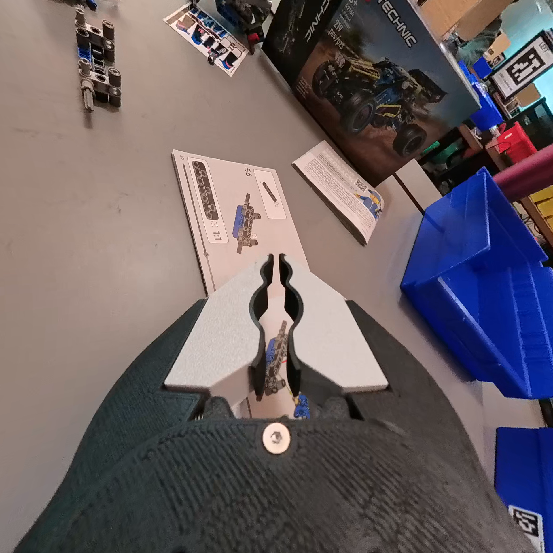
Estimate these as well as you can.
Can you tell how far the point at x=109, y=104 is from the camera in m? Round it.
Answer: Around 0.18m.
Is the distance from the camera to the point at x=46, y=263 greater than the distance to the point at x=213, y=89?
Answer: Nope.
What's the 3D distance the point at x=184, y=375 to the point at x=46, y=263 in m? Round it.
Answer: Around 0.12m.
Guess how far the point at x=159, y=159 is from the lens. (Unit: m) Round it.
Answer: Around 0.18m.
